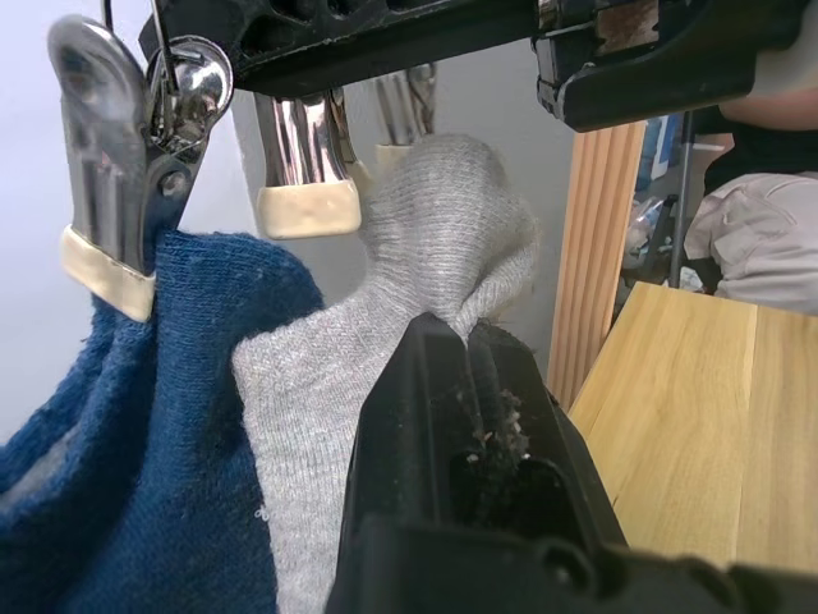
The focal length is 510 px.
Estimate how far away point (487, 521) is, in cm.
6.2
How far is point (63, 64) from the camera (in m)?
0.07
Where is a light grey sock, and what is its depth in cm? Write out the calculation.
Pixel: (422, 257)
Opposite edges: (265, 501), (490, 149)
Size in pixels = √((490 − 265)² + (501 − 149)²) = 418 px
Actual size ≈ 8.2 cm
Depth = focal length × actual size / size in pixels = 510 × 8.2 / 418 = 10.0 cm
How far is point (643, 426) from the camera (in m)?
0.33
